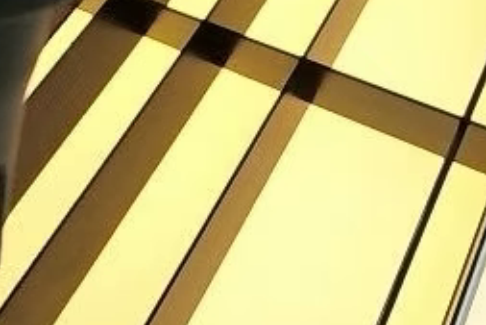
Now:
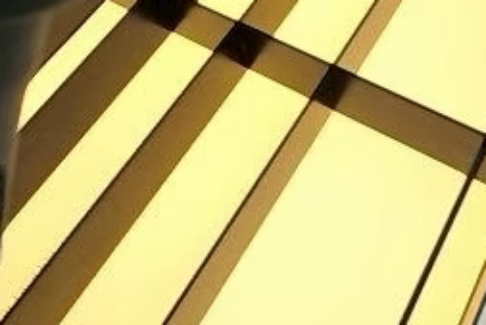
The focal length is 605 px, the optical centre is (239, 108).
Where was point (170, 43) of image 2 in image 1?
[141, 46]
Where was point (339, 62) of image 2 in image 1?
[308, 55]
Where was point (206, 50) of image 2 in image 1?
[176, 52]
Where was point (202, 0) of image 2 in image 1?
[171, 3]
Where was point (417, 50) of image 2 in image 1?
[391, 39]
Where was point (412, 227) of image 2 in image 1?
[391, 216]
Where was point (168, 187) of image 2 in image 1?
[147, 190]
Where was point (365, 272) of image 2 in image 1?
[347, 264]
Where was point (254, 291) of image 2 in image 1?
[236, 290]
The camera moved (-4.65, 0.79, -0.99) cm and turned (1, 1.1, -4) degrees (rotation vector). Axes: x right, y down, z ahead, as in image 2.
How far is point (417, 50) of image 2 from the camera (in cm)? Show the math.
Same point in image 1: (391, 39)
Lens distortion: small
With the camera's turn undone = (391, 39) rotated by (-1, -1.1, 4) degrees = (383, 60)
Shift in x = 383 − 417 = -34 px
Pixels from centre = 383 − 239 = 144 px
Depth = (focal length × move right − pixels from centre × move ahead) ÷ shift = (605 × (-4.65) − 144 × (-0.99)) ÷ (-34) = (-2813.25 − (-142.56)) ÷ (-34) = -2670.69 ÷ (-34) = 78.5 cm
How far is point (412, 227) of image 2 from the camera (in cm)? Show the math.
Same point in image 1: (391, 216)
Lens distortion: small
With the camera's turn undone = (391, 216) rotated by (-1, -1.1, 4) degrees = (371, 236)
Shift in x = 371 − 412 = -41 px
Pixels from centre = 371 − 239 = 132 px
Depth = (focal length × move right − pixels from centre × move ahead) ÷ shift = (605 × (-4.65) − 132 × (-0.99)) ÷ (-41) = (-2813.25 − (-130.68)) ÷ (-41) = -2682.57 ÷ (-41) = 65.4 cm
